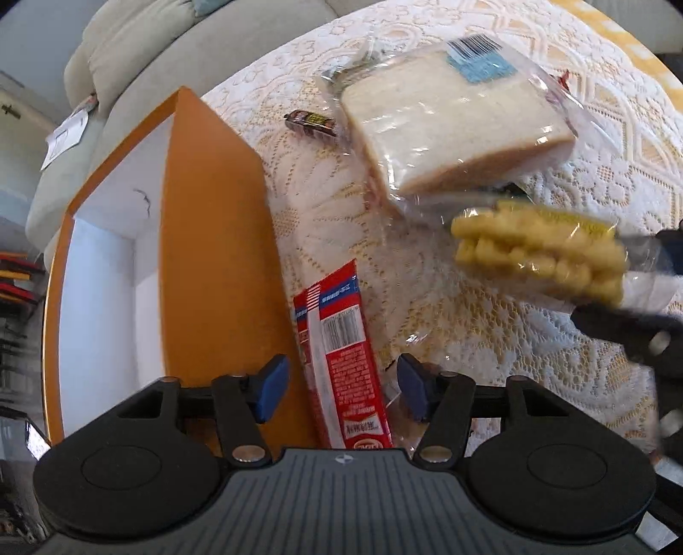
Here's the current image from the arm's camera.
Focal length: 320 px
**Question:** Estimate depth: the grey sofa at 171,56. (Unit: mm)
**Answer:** Depth: 558 mm.

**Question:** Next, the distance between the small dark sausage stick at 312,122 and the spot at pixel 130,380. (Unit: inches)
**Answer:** It comes to 12.6 in.

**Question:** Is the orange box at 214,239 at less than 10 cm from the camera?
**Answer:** No.

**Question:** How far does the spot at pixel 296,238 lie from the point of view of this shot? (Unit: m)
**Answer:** I'd estimate 0.266 m.

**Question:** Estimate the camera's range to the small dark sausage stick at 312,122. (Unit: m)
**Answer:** Somewhere near 0.276 m.

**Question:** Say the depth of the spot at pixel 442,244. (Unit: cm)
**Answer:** Close to 21.8 cm.

